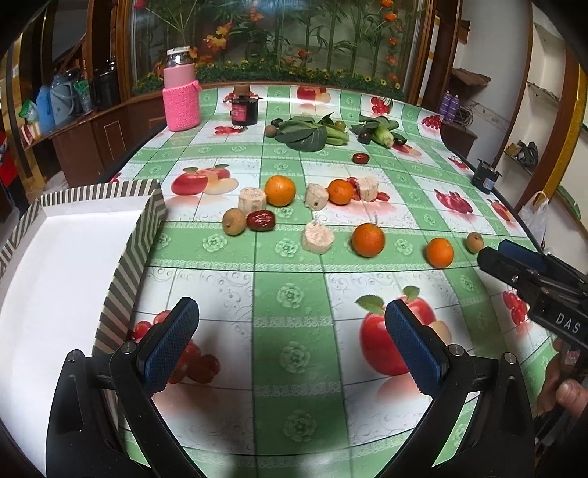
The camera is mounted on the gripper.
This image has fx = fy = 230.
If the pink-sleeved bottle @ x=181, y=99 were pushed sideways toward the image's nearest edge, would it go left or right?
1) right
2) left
2
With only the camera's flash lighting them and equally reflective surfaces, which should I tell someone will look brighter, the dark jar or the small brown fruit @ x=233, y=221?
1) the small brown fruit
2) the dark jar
1
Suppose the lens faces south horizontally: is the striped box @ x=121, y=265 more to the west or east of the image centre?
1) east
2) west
1
